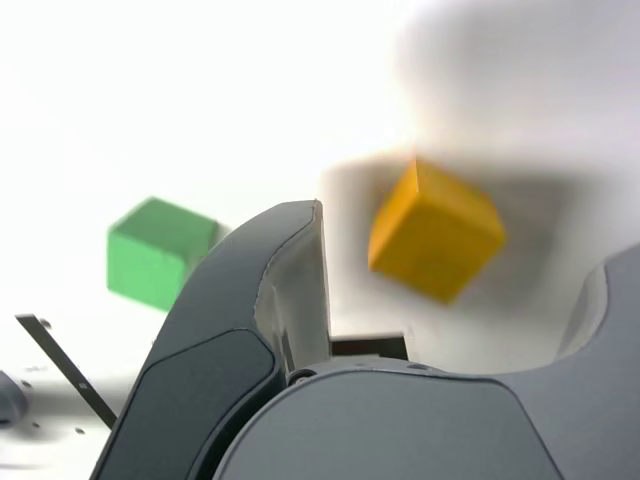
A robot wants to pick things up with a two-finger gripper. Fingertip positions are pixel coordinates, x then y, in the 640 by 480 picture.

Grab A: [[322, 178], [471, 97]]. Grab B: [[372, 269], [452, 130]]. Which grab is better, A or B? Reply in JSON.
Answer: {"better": "B", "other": "slips"}

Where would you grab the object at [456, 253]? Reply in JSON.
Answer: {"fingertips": [[373, 176], [517, 201]]}

